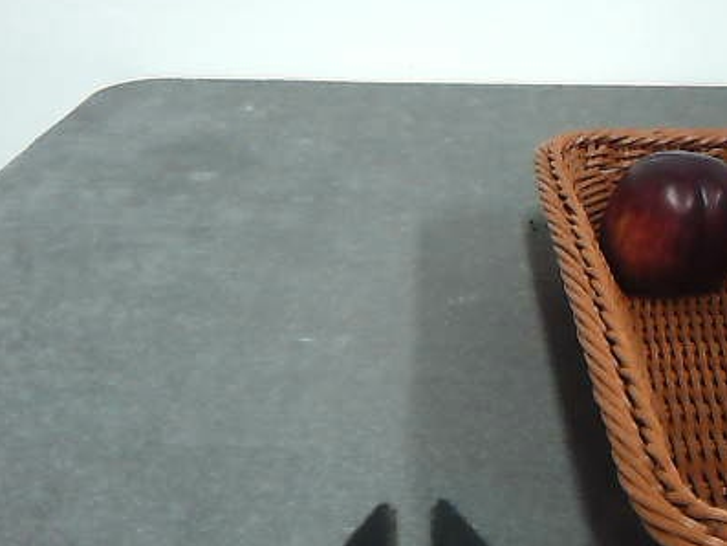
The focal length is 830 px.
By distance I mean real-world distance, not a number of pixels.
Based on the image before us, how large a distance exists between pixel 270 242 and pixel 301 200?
5.6 centimetres

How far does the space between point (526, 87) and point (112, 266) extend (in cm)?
40.7

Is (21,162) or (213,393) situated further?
(21,162)

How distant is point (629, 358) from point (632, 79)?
0.521 meters

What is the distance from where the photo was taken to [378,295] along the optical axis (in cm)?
41.4

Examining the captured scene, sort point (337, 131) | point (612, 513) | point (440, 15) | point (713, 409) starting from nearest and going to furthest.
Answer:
point (612, 513)
point (713, 409)
point (337, 131)
point (440, 15)

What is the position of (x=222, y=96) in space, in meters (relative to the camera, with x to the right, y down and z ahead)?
(-0.115, -0.144, 0.703)

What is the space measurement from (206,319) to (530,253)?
17.5 centimetres

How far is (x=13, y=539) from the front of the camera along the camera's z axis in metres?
0.280

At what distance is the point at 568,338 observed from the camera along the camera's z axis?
0.375m

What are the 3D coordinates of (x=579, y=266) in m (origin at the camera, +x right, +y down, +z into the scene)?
(0.081, -0.003, 0.309)

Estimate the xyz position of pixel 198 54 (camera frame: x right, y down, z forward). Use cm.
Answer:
(-13.8, -18.4, 72.7)

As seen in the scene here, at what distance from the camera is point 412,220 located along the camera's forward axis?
488mm

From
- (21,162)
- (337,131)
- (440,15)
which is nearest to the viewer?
(21,162)

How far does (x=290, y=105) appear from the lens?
0.680 m

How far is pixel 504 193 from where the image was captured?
20.49 inches

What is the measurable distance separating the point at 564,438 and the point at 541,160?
15.2 cm

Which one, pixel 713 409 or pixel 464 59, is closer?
pixel 713 409

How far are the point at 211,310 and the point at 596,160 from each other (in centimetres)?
20.7

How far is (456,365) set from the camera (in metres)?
0.359

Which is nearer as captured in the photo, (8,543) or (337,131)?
(8,543)

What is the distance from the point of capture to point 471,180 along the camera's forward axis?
539mm

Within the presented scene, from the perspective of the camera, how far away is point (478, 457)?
0.307 metres
